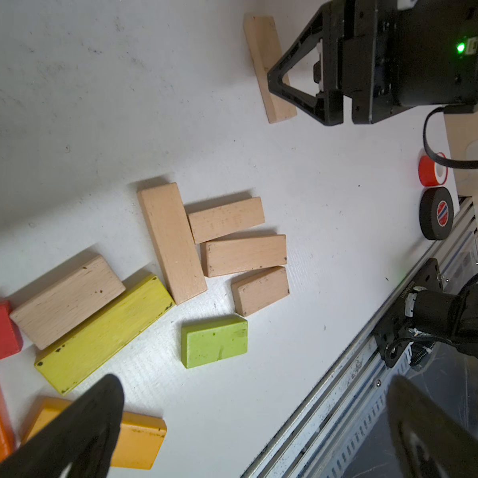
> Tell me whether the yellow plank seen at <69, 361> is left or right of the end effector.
left
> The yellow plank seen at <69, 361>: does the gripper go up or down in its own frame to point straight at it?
down
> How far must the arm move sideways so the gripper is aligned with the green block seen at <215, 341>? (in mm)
35 left
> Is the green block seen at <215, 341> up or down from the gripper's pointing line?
down
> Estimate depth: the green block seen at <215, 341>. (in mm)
234
